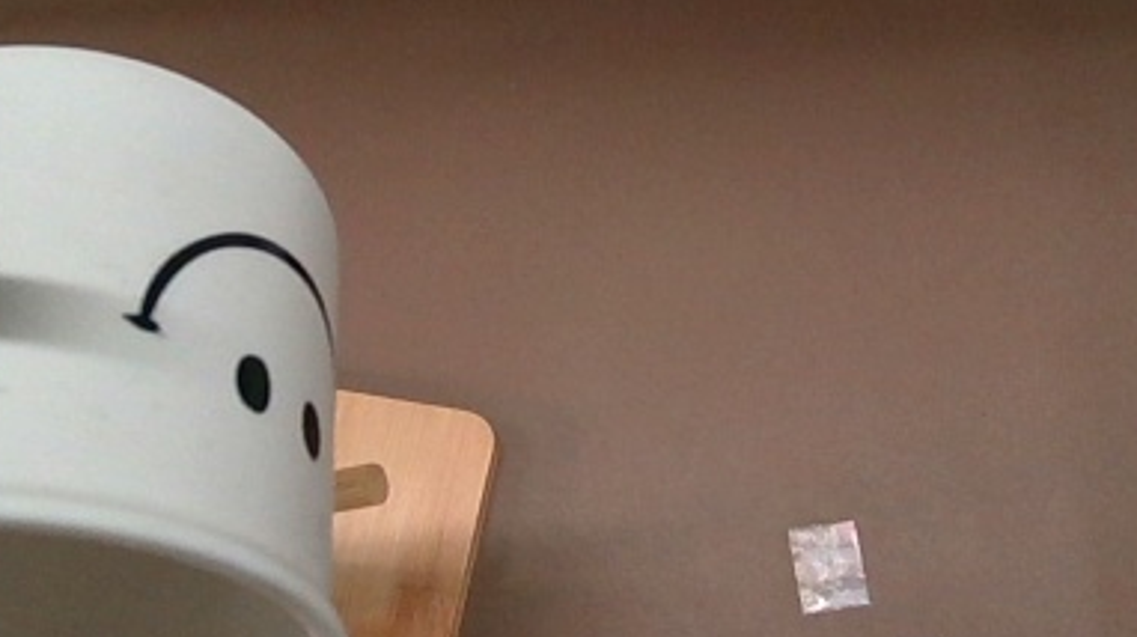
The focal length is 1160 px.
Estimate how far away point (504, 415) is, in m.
0.44
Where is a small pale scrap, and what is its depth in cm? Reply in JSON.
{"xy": [831, 575], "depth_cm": 40.7}
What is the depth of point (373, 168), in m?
0.48
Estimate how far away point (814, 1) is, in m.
0.51
